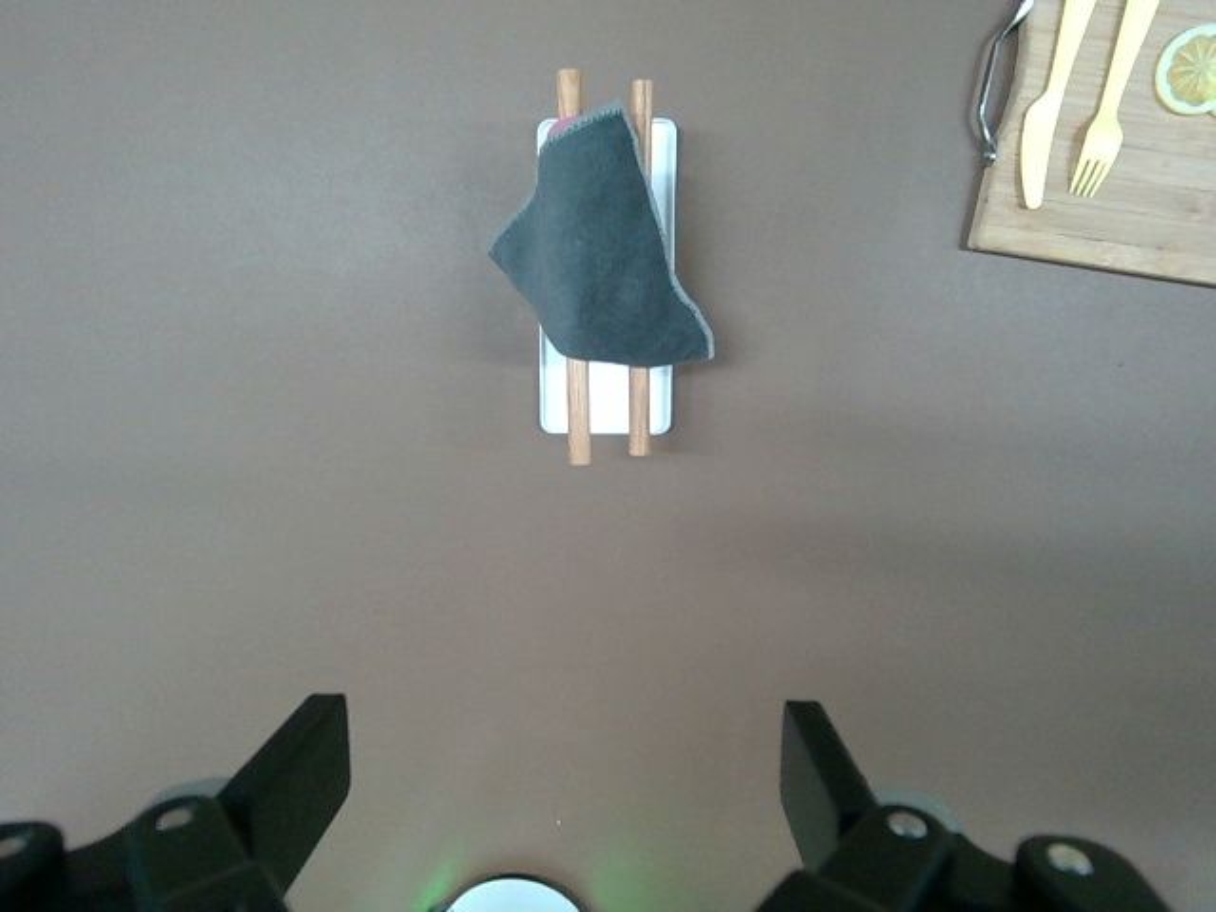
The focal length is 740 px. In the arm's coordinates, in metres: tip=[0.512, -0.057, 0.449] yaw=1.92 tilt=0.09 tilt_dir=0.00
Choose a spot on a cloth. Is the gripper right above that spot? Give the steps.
Cloth: at (597, 242)
Spot straight below the gripper: (617, 447)
Gap right in the image: about -0.006 m
Gap up in the image: about 0.148 m
Image right, in the arm's axes = (cos(yaw), sin(yaw)) = (cos(1.92), sin(1.92)) = (-0.342, 0.940)
Image up, in the arm's axes = (-sin(yaw), cos(yaw)) = (-0.940, -0.342)
Move = gap right * image right + gap up * image up = -0.006 * (-0.342, 0.940) + 0.148 * (-0.940, -0.342) = (-0.137, -0.056) m
Target = tip + move = (0.512, -0.057) + (-0.137, -0.056) = (0.375, -0.113) m
Length of the move = sqrt((-0.137)^2 + (-0.056)^2) = 0.148 m
Lined up (within 0.02 m)? 0.148 >= 0.02, so no
